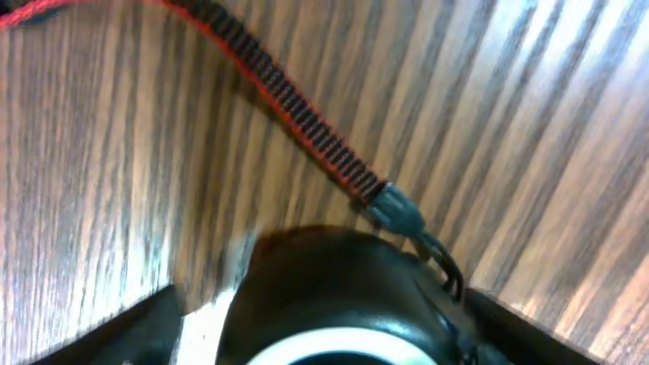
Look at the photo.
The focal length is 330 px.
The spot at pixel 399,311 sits 6.0 cm from the camera.
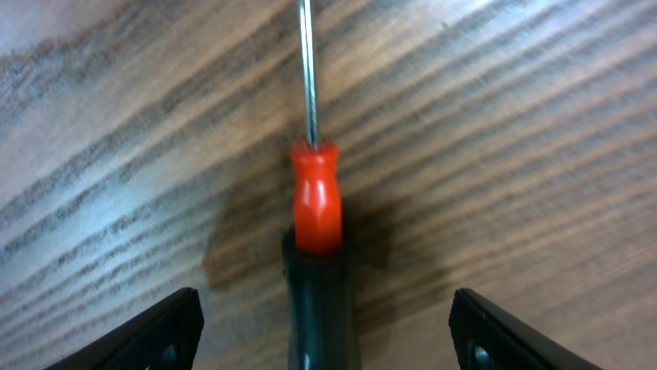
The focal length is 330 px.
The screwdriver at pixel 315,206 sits 7.1 cm from the camera.
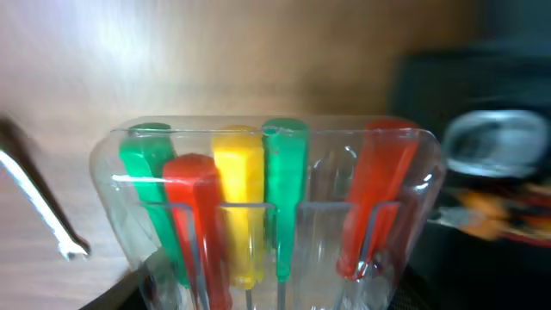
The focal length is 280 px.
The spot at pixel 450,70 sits 19.3 cm from the camera.
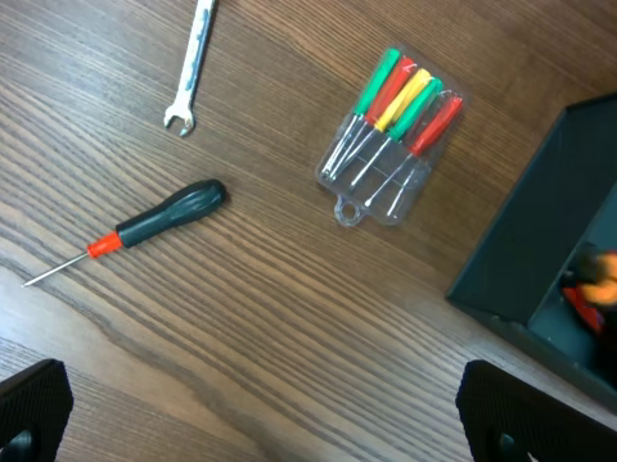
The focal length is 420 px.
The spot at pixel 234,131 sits 28.7 cm from the camera.
